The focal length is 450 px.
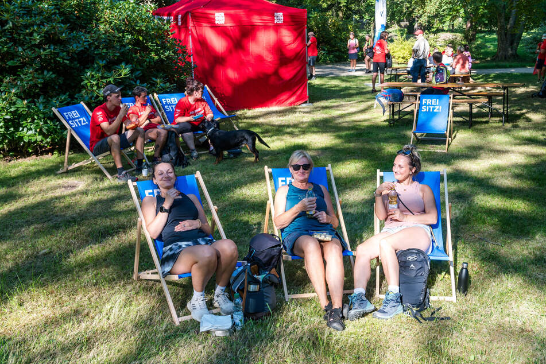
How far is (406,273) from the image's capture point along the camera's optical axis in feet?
10.7

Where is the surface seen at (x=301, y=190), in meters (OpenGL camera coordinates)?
(0.23, -0.07, -3.77)

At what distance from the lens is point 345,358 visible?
278cm

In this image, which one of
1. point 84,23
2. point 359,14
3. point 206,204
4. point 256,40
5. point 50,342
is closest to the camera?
point 50,342

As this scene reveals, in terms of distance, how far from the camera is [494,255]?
4.00 meters

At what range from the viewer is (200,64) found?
10.4 meters

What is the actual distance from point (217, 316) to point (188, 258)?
1.48ft

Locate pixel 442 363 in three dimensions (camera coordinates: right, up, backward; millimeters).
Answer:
(1015, -1086, -2717)

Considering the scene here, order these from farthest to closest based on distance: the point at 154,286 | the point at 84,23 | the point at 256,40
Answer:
the point at 256,40
the point at 84,23
the point at 154,286

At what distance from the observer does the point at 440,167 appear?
6.46 meters

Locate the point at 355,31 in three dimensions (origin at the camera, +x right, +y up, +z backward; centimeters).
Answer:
(510, 932, -2812)

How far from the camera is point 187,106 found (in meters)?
7.77

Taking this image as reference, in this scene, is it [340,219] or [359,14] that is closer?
[340,219]

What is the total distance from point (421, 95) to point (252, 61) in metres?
4.52

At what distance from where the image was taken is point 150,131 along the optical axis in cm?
705

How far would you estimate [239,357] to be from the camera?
2.80 m

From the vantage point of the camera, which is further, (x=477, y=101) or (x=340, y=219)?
(x=477, y=101)

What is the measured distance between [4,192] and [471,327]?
5.72 m

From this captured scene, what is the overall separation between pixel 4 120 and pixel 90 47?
1932 mm

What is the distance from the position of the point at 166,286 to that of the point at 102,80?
5515mm

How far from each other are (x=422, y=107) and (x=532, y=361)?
5.79 metres

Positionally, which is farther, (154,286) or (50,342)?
(154,286)

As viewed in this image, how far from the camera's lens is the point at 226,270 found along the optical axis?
338 cm
